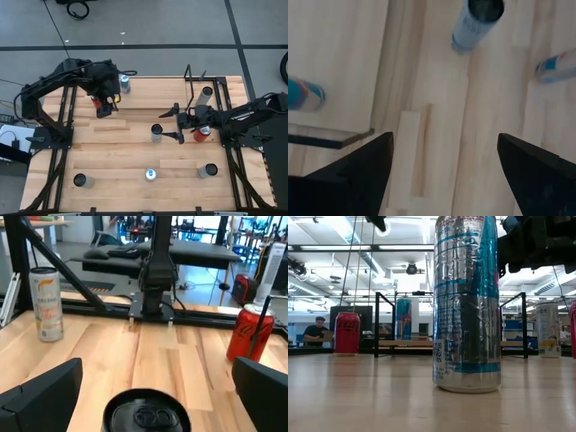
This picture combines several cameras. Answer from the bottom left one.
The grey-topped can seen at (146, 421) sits 13cm from the camera.
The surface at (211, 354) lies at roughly 50cm from the camera.
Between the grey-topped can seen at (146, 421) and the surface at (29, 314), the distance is 58cm.
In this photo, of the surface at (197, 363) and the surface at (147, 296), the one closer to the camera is the surface at (197, 363).
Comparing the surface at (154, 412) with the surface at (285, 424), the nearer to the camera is the surface at (285, 424).
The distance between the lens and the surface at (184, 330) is 60cm.
